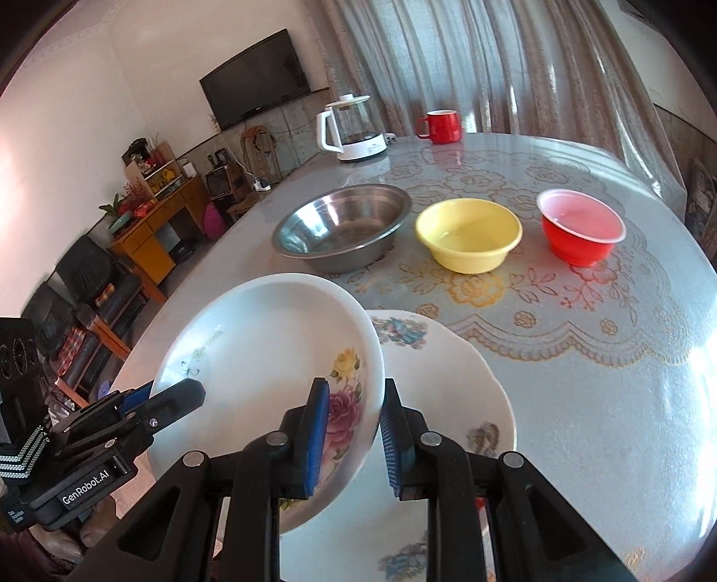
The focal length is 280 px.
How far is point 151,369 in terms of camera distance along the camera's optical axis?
1.018 feet

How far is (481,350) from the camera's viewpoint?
208mm

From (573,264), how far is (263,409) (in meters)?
0.331

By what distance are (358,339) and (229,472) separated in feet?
0.265

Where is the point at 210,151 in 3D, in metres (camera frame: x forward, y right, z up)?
(2.124, -1.416, 1.616)

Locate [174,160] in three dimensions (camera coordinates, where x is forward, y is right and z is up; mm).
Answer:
(2269, -2013, 1734)

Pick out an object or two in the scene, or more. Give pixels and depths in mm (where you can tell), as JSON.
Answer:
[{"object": "red bowl", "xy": [580, 233]}, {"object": "red mug", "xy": [442, 126], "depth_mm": 556}, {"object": "yellow bowl", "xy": [468, 235], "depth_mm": 300}, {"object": "steel bowl", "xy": [341, 228], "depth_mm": 368}, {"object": "white kettle", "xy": [354, 130], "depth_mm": 575}]

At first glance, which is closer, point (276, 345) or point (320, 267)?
point (276, 345)

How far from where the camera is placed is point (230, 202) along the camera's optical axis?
230.6 cm

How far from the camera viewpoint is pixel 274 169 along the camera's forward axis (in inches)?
81.26

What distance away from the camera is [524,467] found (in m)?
0.058

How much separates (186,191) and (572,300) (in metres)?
3.119

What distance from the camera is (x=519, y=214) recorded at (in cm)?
31.9

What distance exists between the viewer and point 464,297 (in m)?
0.250

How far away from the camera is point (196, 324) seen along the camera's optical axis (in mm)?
164

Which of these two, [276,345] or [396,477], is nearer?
[396,477]

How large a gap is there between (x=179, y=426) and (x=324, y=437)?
11.1 cm
